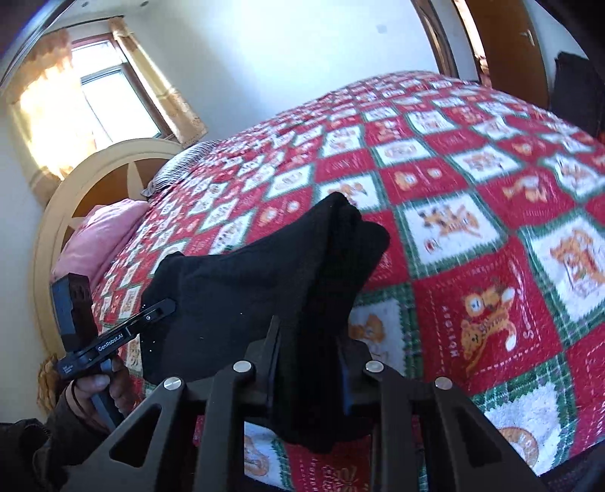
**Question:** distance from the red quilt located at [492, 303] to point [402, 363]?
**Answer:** approximately 71 mm

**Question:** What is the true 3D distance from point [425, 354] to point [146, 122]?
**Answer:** approximately 2339 mm

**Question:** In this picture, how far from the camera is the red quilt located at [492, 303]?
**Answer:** approximately 112 mm

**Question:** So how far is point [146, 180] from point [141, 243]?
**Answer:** approximately 1047 mm

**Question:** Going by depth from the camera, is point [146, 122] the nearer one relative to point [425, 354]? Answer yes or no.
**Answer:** no

